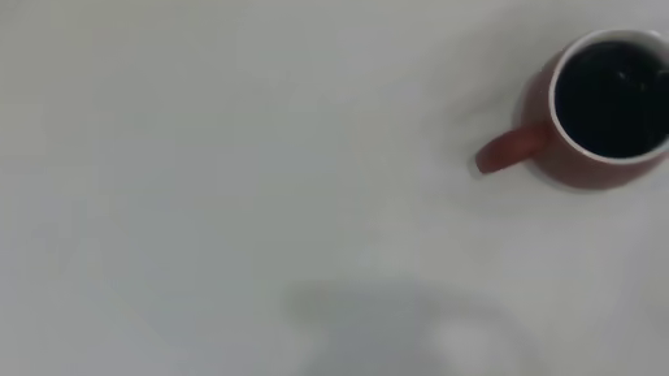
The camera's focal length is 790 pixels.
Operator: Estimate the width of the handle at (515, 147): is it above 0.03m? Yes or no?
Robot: no
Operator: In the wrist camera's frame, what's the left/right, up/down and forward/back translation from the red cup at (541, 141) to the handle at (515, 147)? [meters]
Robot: 0.015m to the left, 0.003m down, 0.003m forward
